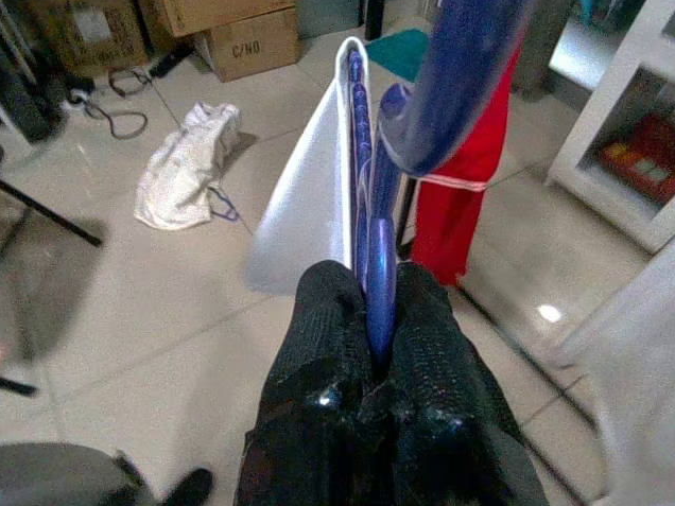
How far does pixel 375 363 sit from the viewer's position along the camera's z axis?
0.070 metres

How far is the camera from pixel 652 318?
2.201 ft

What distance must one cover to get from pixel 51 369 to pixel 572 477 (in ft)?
3.669

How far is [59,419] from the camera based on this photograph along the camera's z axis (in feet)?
2.900

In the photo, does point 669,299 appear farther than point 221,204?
No

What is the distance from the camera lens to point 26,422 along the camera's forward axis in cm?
88.3

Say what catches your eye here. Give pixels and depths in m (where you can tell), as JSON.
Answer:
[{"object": "crumpled white garment", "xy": [189, 167], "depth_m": 1.217}, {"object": "purple hanger", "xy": [377, 263]}]

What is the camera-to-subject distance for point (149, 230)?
117.3 cm

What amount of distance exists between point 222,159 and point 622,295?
1.062 meters

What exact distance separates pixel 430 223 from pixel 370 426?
0.733m

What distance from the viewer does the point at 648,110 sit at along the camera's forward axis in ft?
3.609

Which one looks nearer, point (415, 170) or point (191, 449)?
point (415, 170)

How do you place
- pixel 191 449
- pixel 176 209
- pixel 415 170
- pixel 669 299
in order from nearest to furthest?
1. pixel 415 170
2. pixel 669 299
3. pixel 191 449
4. pixel 176 209

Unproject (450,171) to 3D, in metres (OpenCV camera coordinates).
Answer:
(0.146, -0.106, 0.549)

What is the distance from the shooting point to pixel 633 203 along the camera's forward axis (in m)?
1.158

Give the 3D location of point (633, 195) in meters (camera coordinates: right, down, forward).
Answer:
(0.819, -0.159, 1.174)

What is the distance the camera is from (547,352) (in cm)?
99.5

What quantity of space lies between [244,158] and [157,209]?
31.1cm
